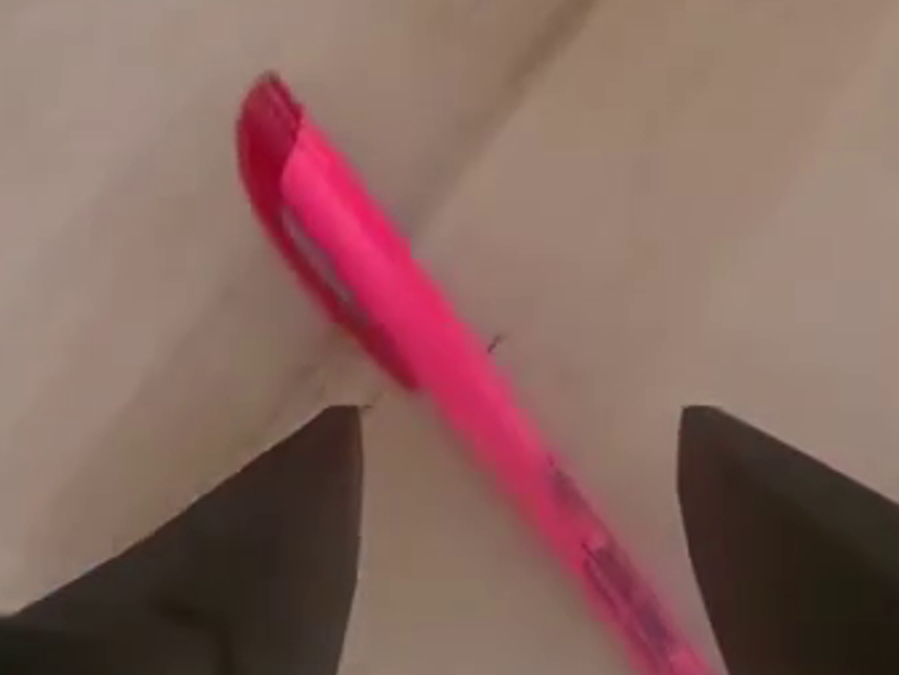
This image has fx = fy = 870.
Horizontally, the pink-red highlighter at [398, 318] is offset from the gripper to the left.
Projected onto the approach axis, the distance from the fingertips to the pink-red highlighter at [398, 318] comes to 2.6 centimetres.
